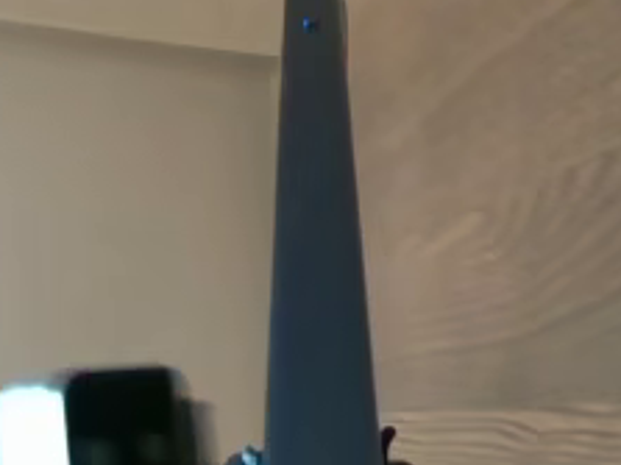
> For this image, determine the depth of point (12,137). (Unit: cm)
96.1 cm
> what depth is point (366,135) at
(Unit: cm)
74.4 cm
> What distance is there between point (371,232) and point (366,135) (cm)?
8.2 cm
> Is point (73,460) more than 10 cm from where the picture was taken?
yes
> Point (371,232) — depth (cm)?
72.7 cm
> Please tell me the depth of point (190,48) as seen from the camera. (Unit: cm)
103.8 cm
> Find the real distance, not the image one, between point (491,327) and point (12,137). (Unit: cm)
61.1 cm
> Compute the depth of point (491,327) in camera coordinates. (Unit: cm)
54.9 cm
